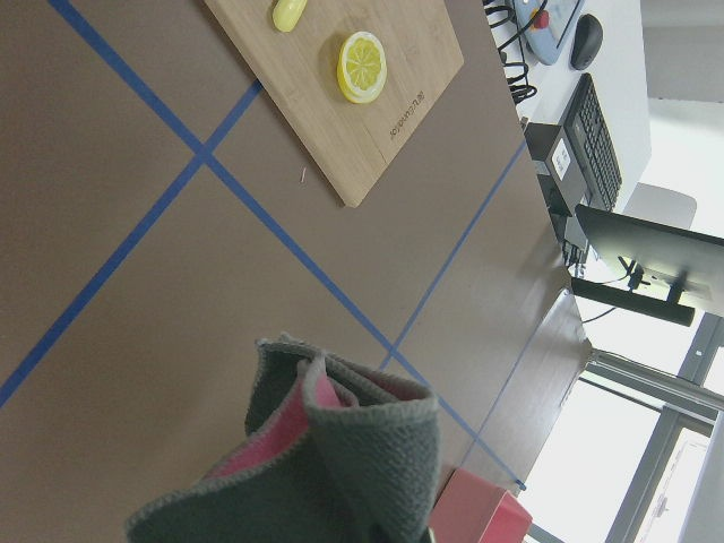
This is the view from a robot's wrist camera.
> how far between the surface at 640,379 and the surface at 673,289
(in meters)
Looks like 0.365 m.
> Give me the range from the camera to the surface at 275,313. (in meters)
I'd say 0.547 m.
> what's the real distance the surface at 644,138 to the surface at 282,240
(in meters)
roughly 1.424 m
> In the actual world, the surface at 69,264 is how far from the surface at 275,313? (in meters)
About 0.209 m apart.
